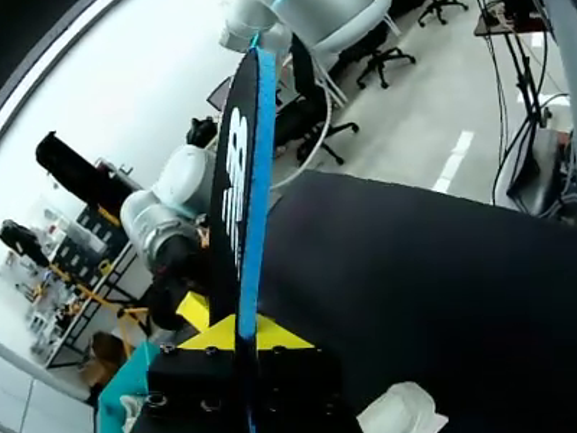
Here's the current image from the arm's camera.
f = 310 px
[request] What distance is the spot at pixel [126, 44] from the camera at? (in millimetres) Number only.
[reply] 2405
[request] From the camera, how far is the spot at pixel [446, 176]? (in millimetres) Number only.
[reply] 1592
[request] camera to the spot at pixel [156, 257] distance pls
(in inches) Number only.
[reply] 15.5
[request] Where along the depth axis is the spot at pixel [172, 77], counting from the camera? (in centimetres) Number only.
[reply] 269.7
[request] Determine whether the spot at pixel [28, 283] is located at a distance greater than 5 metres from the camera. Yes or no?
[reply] No.
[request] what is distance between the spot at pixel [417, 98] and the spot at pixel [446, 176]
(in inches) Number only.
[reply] 37.6
